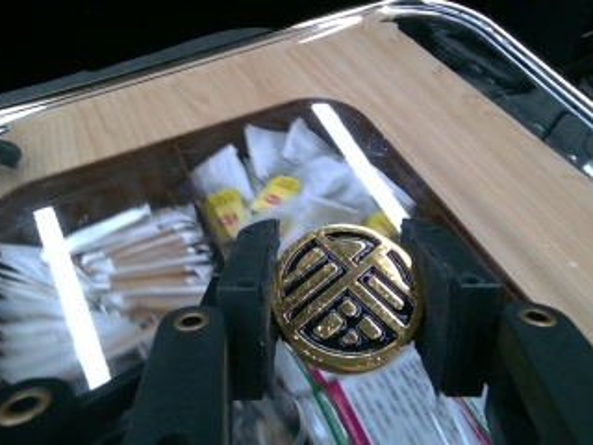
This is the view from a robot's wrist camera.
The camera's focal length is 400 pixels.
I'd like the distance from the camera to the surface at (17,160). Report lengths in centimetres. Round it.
33

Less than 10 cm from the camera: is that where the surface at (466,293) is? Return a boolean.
True

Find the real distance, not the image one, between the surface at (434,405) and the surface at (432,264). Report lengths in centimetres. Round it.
13

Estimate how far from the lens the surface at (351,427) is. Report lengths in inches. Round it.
7

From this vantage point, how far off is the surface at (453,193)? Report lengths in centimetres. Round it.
32

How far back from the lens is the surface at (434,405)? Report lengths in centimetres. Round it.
18

